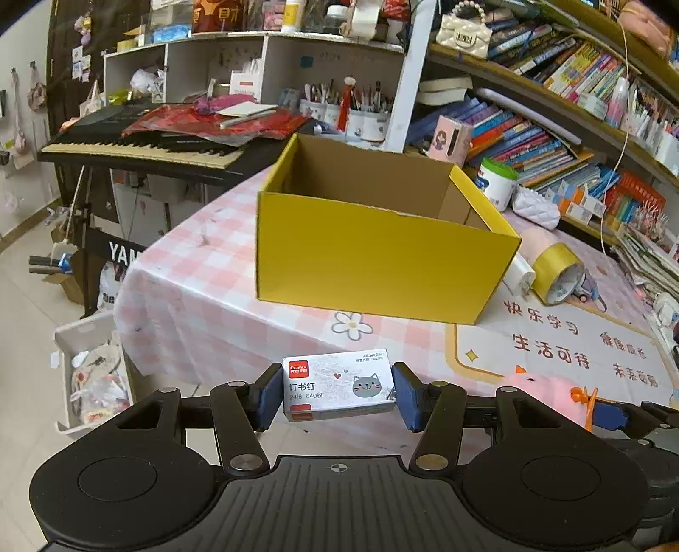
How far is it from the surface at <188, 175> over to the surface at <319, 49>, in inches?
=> 27.2 inches
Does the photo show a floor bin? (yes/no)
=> yes
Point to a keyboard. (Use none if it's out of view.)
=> <140, 149>
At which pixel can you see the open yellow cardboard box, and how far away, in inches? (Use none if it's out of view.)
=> <381, 255>, 11.0 inches
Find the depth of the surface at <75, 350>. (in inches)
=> 35.2 inches
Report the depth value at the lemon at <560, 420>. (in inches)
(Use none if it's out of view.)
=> none
